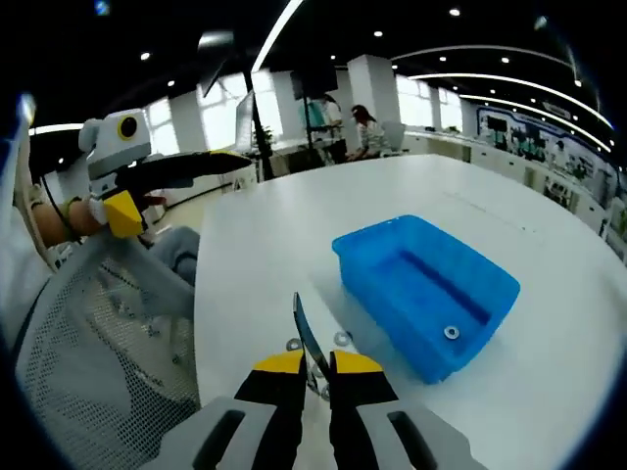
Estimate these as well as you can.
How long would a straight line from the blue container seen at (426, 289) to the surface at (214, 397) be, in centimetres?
23.9cm.
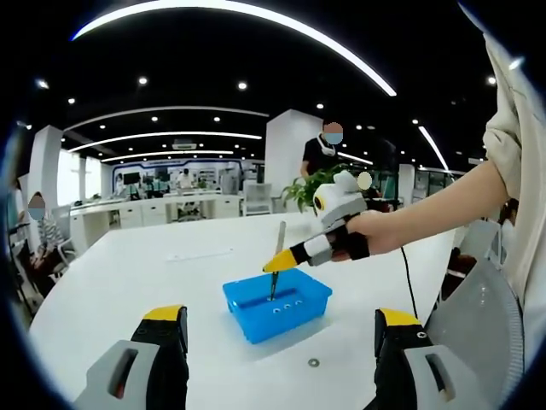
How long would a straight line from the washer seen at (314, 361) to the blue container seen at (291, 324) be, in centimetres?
7.8cm.
